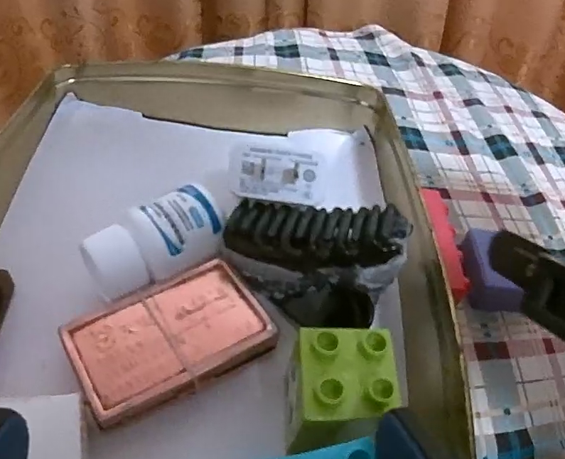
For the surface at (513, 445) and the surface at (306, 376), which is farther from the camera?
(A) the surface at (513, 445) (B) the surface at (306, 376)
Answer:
A
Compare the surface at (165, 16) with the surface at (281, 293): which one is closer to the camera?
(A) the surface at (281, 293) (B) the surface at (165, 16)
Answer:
A
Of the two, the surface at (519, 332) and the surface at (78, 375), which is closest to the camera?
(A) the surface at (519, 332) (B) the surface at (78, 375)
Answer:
B
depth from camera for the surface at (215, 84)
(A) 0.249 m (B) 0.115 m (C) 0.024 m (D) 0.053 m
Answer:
A
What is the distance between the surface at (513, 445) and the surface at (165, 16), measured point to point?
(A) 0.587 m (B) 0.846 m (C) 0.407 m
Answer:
A
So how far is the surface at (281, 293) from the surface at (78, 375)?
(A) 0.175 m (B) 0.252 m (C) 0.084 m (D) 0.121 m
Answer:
C
